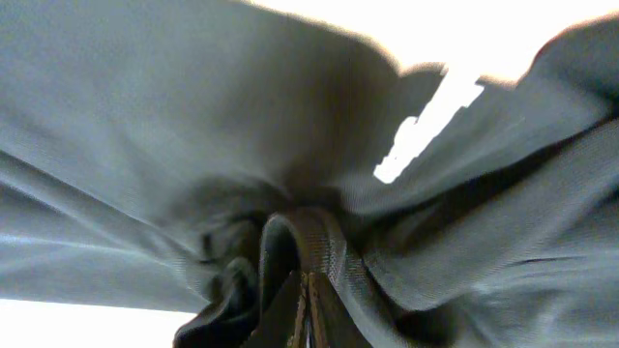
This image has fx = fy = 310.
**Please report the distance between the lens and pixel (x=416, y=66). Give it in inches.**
4.7 in

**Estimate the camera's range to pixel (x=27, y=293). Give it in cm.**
18.4 cm

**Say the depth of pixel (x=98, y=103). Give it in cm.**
13.2 cm

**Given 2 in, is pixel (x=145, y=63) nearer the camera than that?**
nope

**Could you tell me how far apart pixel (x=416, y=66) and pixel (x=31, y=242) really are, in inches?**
8.4 in

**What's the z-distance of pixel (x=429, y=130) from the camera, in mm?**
128 mm

